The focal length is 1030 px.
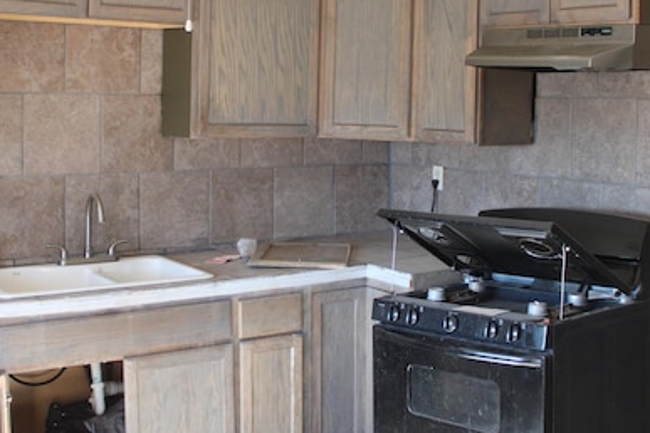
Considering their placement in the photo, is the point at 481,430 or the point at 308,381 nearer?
the point at 481,430

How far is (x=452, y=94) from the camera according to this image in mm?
4034

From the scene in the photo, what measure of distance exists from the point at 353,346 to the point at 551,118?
1.20 metres

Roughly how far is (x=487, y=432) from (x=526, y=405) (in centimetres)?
18

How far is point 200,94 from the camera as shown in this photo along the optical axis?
4.02 m

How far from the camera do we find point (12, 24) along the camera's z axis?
3.85 meters

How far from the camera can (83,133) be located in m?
4.06

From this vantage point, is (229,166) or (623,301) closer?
(623,301)

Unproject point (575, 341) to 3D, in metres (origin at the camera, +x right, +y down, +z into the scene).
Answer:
(0.78, 0.39, 3.24)

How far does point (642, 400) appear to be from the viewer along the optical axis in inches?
140

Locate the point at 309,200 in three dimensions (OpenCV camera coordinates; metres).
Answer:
(-0.07, -0.07, 4.71)

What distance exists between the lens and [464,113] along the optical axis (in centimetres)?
400

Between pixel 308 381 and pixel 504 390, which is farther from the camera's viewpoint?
pixel 308 381

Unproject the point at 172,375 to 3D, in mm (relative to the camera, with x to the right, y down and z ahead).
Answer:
(-540, 560, 3660)

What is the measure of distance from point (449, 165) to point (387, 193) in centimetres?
44

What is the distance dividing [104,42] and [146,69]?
0.21m

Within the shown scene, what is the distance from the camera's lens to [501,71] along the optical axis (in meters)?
4.02

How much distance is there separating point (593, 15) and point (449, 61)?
0.69 metres

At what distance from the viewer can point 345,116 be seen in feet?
14.0

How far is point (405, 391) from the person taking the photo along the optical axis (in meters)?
3.50

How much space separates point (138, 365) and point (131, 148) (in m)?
1.00
